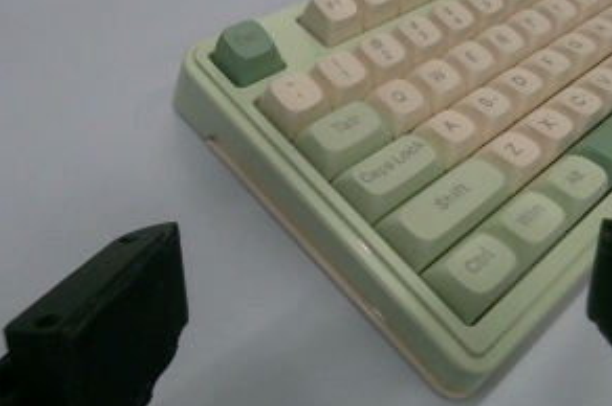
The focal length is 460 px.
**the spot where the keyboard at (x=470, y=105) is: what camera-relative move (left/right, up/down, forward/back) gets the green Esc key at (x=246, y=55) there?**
7.4 cm to the right, 1.5 cm down and 0.5 cm forward.

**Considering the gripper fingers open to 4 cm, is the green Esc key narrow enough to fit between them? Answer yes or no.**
Yes.

